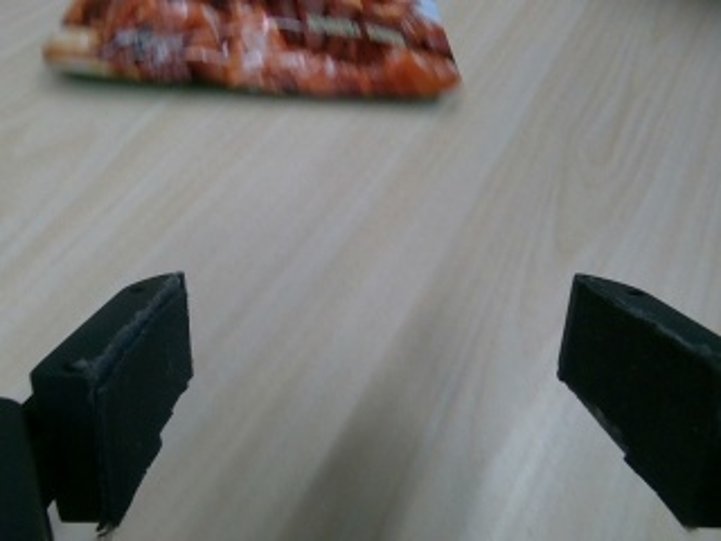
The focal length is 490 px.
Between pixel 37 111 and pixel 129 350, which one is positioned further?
pixel 37 111

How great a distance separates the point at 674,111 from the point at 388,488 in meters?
0.212

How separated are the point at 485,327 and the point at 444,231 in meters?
0.038

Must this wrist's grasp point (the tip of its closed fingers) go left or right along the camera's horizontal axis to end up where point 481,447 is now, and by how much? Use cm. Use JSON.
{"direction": "right", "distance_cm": 3.2}

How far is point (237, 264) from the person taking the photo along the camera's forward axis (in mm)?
159

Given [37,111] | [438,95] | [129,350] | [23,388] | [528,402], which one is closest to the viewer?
[129,350]

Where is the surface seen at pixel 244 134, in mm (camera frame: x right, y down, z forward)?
(-45, -52, 185)

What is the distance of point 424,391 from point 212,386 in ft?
0.206

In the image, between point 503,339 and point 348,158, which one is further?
point 348,158

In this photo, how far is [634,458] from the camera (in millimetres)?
79

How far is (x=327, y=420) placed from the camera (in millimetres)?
140

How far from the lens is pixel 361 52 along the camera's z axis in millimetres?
198

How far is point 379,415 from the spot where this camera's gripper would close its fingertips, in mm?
46

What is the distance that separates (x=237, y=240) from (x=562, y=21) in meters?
0.203

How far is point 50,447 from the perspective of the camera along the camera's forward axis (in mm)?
62

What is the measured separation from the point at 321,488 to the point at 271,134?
0.127 meters

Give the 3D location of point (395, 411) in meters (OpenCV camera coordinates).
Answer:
(0.010, 0.042, 0.145)

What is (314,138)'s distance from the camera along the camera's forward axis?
0.622ft

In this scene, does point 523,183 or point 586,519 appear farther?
point 523,183

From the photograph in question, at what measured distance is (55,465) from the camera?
0.206ft

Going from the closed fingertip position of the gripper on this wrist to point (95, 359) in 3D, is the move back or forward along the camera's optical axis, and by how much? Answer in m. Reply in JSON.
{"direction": "back", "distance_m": 0.051}

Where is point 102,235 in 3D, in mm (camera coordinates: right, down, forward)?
(-85, -11, 156)

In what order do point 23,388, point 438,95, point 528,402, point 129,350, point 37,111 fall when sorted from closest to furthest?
point 129,350, point 23,388, point 528,402, point 37,111, point 438,95

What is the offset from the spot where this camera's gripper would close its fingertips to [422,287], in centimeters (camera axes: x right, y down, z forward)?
(1.7, -0.2, 5.2)

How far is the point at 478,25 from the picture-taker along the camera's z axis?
0.239 metres

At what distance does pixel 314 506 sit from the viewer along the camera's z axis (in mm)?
129

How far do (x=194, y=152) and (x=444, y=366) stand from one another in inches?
4.59
